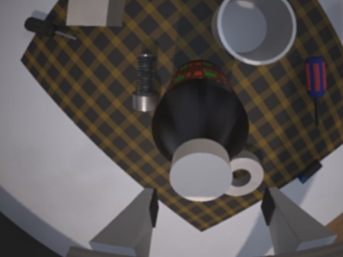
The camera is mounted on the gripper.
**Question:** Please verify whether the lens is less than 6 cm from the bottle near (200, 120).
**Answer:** No

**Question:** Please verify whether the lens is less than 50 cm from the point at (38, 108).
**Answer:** Yes

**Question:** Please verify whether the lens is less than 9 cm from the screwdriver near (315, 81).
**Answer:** No

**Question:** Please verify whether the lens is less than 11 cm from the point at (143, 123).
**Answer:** No

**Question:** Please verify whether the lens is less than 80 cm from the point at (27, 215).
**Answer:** Yes

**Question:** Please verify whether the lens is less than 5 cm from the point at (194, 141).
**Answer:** No

